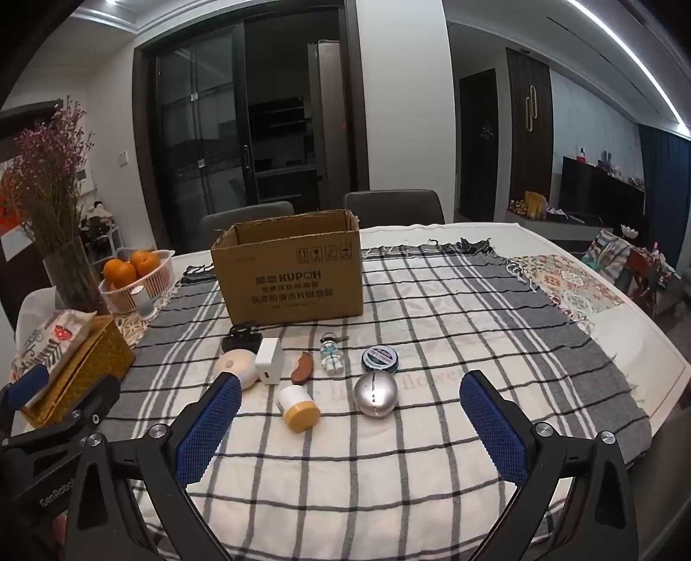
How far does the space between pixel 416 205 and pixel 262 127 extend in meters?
1.46

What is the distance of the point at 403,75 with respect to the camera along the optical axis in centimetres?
119.1

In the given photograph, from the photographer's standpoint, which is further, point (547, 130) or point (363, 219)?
point (547, 130)

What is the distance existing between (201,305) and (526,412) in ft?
2.06

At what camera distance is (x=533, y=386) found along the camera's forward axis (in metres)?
0.29

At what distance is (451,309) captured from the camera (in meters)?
0.46

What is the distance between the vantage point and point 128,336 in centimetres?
43.8

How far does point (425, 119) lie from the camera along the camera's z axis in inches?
53.49

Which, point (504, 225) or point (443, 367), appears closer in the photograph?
point (443, 367)

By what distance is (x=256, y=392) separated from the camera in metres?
0.33

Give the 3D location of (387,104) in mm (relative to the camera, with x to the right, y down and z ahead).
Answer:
(230, -1170, 1297)

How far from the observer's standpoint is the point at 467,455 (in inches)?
9.07

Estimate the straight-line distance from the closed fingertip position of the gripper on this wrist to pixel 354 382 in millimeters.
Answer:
220

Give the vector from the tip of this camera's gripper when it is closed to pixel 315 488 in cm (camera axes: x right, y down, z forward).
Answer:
(-3.5, 15.5, 8.7)

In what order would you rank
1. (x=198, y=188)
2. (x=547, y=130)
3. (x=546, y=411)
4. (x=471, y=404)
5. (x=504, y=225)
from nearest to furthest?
1. (x=471, y=404)
2. (x=546, y=411)
3. (x=504, y=225)
4. (x=198, y=188)
5. (x=547, y=130)

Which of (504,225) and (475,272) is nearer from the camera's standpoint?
(475,272)

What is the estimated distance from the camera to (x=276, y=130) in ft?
5.40

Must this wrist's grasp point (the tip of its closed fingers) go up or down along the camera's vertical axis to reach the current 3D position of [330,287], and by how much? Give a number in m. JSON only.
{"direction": "up", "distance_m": 0.052}

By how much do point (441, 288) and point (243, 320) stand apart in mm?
384

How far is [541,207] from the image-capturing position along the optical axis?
2138mm

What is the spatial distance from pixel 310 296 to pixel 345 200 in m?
0.59

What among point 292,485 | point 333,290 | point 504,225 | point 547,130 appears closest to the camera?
point 292,485

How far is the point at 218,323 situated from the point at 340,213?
31.7cm

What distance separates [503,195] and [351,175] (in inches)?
77.56

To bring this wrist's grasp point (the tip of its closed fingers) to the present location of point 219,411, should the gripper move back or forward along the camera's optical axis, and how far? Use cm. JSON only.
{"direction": "back", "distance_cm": 4.6}

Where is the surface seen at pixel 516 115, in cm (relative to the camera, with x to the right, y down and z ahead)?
(176.6, -191.9, 190.3)

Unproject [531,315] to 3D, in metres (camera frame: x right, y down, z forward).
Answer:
(0.342, 0.035, 0.416)
